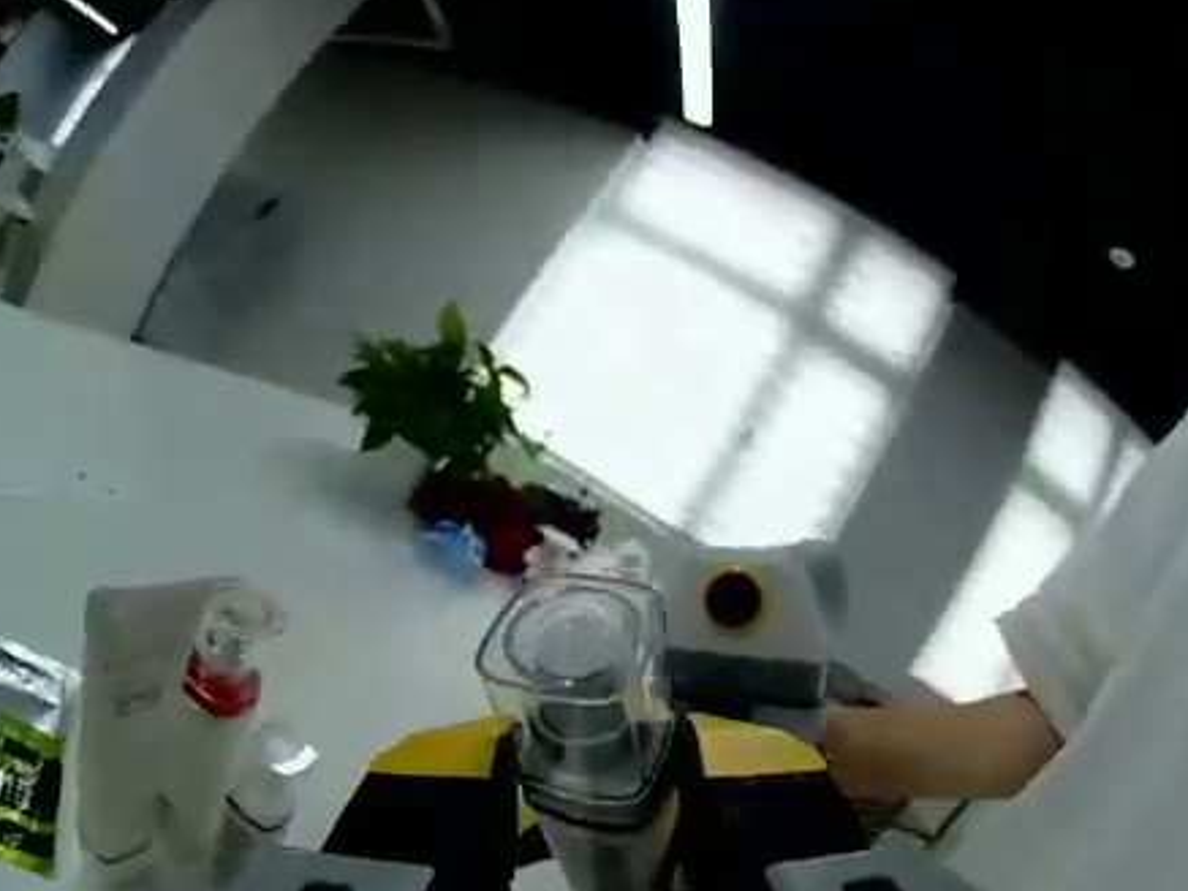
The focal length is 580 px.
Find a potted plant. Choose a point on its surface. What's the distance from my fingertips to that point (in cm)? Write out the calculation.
Where the fingertips would meet: pixel (565, 698), depth ≈ 12.4 cm
Potted plant: pixel (433, 397), depth ≈ 103.5 cm
Forward = object depth - fingertip depth = 103.5 - 12.4 = 91.1 cm
Right of the fingertips ≈ -26.2 cm
Down from the fingertips ≈ -19.7 cm
Total distance = sqrt(forward^2 + right^2 + down^2) = sqrt(91.1^2 + (-26.2)^2 + (-19.7)^2) = 96.8 cm
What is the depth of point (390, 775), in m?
0.084
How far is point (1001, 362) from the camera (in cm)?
207.2
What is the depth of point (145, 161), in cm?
170.1
